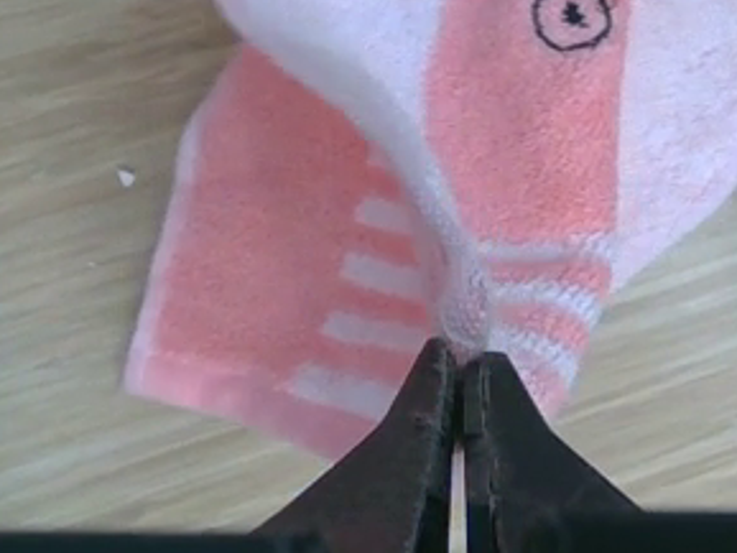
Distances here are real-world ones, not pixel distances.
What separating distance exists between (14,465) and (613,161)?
201mm

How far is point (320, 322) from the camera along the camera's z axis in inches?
11.37

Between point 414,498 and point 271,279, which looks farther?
point 271,279

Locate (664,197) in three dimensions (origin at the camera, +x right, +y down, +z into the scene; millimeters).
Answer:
(76, -20, 251)

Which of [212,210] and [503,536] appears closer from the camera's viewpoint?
[503,536]

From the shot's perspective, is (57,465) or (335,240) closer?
(335,240)

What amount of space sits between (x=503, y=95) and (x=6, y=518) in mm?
201

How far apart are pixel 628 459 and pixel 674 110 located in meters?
0.14

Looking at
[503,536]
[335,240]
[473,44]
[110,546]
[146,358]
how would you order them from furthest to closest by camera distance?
[146,358] → [335,240] → [473,44] → [503,536] → [110,546]

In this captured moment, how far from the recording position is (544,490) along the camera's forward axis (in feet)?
0.29

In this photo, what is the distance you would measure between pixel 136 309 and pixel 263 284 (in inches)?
1.67

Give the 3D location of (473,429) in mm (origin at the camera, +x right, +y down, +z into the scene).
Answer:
(12, 17, 111)

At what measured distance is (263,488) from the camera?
324 millimetres

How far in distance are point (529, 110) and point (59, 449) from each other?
0.18m

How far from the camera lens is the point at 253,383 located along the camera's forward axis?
0.30 metres

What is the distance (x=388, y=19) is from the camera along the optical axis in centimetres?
24.5

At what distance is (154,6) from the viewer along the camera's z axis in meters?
0.30

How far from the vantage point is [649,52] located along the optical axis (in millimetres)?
240

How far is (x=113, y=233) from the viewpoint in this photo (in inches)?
12.06

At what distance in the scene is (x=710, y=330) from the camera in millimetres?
328

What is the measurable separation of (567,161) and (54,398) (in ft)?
0.57

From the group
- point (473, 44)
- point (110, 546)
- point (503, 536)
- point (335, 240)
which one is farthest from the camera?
point (335, 240)

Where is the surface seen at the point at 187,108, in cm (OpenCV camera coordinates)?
(-5.2, -5.0, 30.1)
